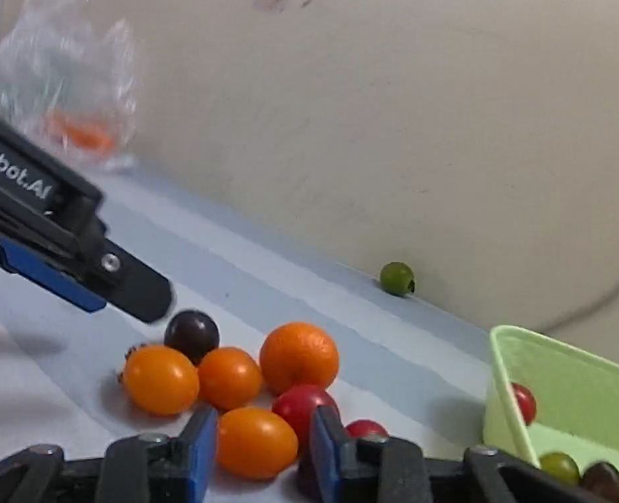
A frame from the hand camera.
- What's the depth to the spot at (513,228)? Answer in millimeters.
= 391
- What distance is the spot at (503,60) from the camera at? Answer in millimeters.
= 362
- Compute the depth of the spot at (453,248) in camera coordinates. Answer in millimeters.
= 417
